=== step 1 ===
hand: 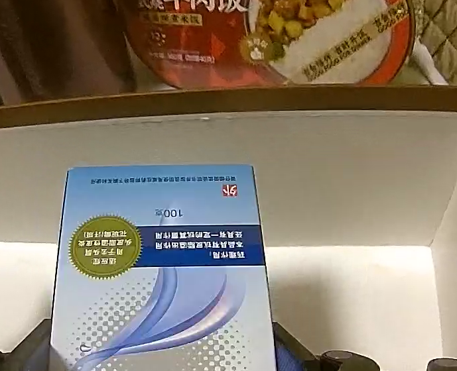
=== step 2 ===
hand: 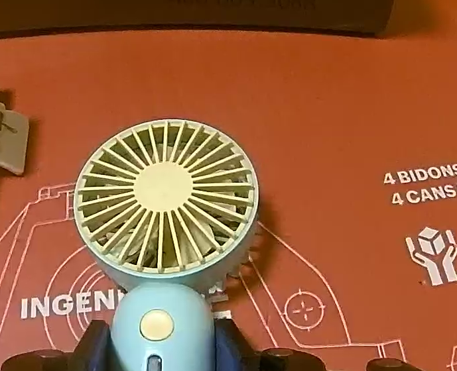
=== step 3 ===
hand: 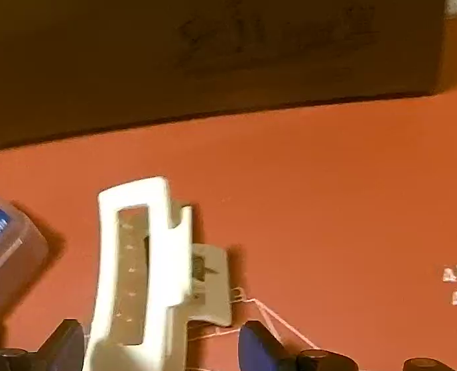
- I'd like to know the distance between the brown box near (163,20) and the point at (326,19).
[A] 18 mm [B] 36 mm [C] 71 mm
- [C] 71 mm
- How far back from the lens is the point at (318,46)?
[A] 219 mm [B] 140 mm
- [A] 219 mm
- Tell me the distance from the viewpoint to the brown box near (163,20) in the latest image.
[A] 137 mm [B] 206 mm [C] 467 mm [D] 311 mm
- [B] 206 mm
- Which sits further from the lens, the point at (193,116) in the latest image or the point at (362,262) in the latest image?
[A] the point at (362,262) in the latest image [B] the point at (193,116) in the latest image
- [B] the point at (193,116) in the latest image
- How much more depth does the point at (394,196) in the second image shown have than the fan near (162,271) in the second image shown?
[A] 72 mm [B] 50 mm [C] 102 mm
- [A] 72 mm
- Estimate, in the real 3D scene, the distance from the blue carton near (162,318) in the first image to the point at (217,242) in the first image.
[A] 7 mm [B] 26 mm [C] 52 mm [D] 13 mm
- [B] 26 mm
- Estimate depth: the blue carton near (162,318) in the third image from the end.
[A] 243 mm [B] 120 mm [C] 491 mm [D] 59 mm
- [B] 120 mm
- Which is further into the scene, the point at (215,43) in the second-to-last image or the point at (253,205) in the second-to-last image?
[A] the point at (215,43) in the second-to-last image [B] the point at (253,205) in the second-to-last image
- [A] the point at (215,43) in the second-to-last image
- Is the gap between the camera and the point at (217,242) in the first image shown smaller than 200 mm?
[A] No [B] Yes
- [B] Yes
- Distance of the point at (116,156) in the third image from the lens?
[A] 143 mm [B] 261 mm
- [B] 261 mm
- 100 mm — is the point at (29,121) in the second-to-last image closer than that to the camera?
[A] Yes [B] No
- [B] No
